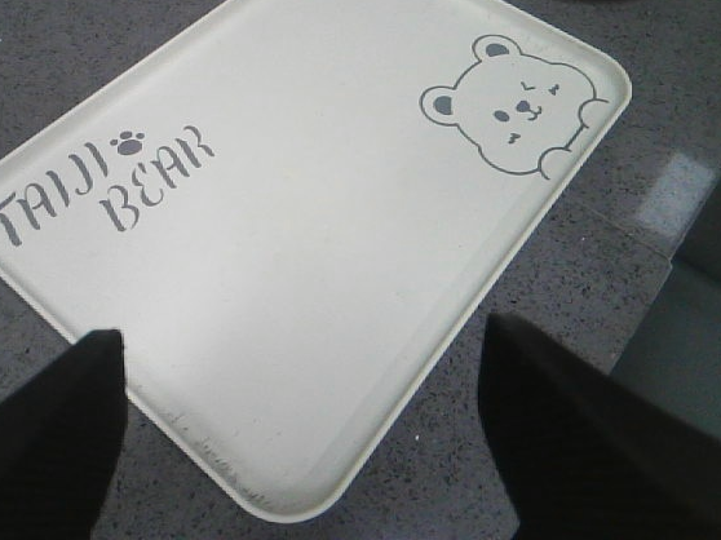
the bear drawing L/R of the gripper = right
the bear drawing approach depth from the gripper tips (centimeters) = 32.5
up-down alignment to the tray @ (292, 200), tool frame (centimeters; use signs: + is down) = 6.9
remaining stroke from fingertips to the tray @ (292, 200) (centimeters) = 25.9
